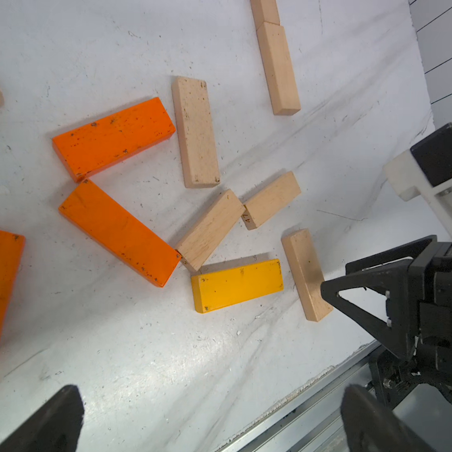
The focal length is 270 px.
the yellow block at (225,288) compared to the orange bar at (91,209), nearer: the orange bar
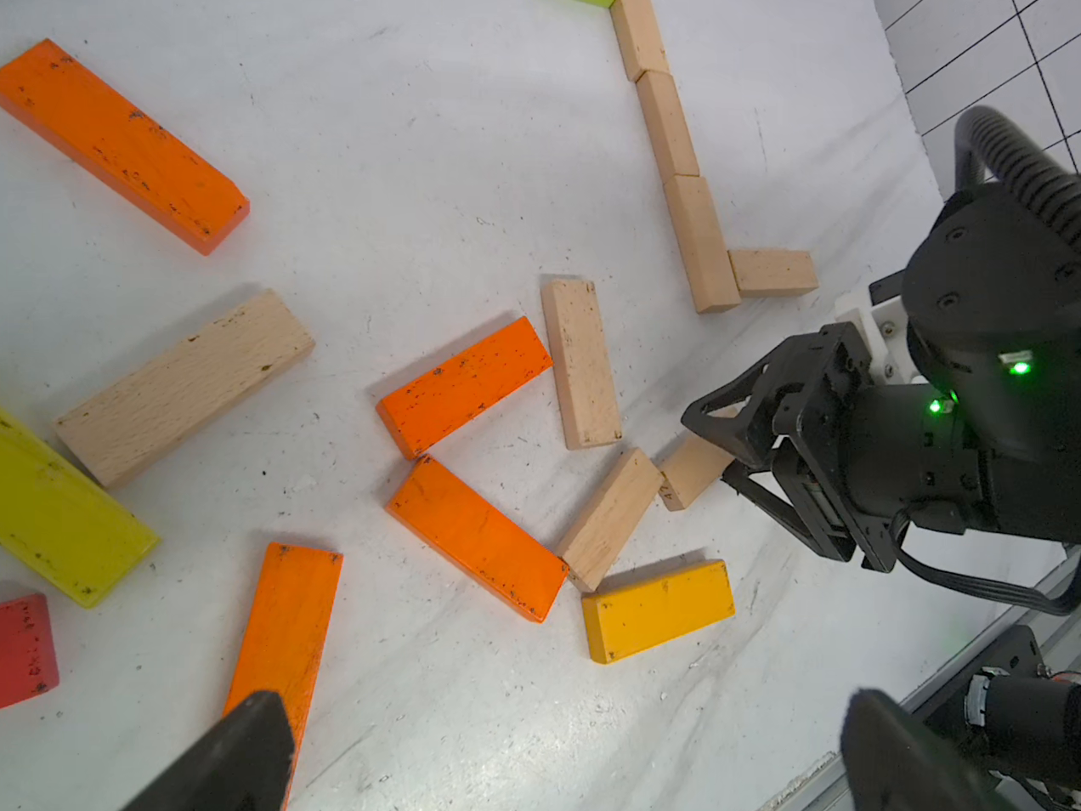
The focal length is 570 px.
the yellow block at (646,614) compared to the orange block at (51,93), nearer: the orange block
